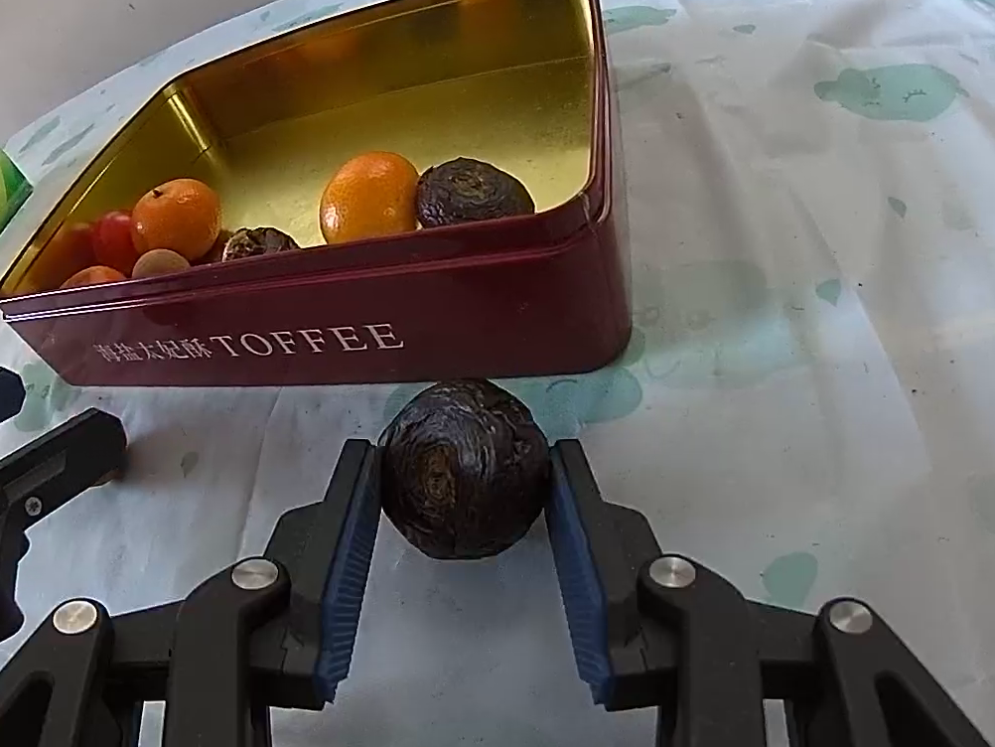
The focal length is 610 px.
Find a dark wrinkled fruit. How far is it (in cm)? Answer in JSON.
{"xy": [467, 450], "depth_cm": 10.8}
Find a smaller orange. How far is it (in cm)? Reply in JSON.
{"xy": [367, 199], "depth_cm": 19.0}
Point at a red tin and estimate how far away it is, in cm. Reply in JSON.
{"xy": [495, 65], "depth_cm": 28.0}
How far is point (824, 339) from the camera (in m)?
0.136
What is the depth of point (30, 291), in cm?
21.7
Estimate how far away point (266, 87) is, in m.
0.308
